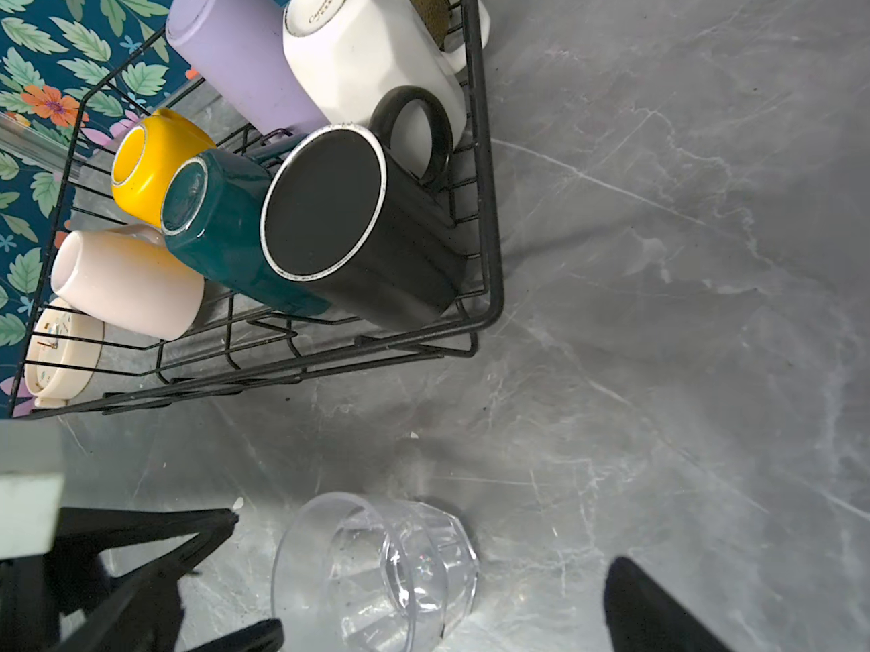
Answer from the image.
Q1. From the camera's view, does the white mug @ <122, 279> add to the count of things on the gripper's left side?
A1. Yes

Q2. Using pixel coordinates with the origin at the top-left corner, does the black mug @ <354, 226> have a larger x value than the dark-green mug @ <211, 212>?
A2. Yes

Q3. Is the black mug @ <354, 226>'s center x pixel coordinate less than the white mug @ <122, 279>'s?
A3. No

Q4. Which side edge, right or left, could the lilac tumbler reach with the shorter sideways trip?
A4. Left

Q5. Would the camera flash's light be stronger by the time it reached the dark-green mug @ <211, 212> than at the white mug @ <122, 279>?
A5. Yes

Q6. Suppose the lilac tumbler were carried across to the other side of the gripper. Would the gripper then be to the right of it, as the camera sees it?
A6. No

